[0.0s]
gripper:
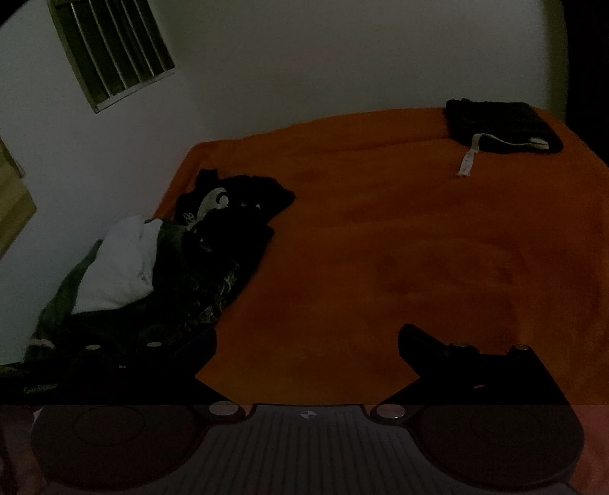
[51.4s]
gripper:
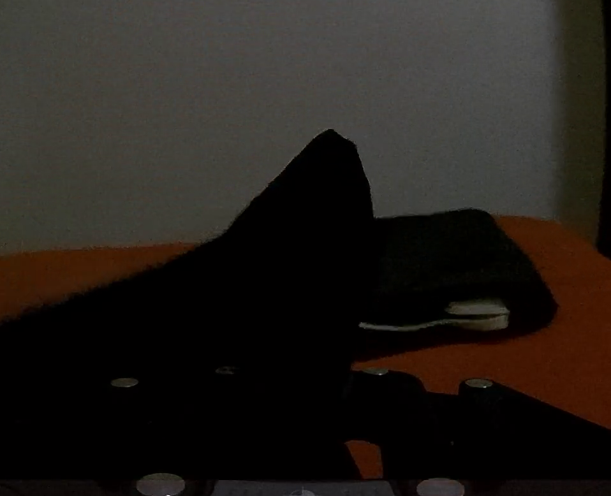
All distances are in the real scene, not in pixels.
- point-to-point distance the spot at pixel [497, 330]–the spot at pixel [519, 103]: 64 centimetres
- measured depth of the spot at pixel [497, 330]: 49 centimetres
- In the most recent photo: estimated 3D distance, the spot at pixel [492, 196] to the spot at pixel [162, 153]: 71 centimetres
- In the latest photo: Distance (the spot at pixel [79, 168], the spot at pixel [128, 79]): 22 centimetres
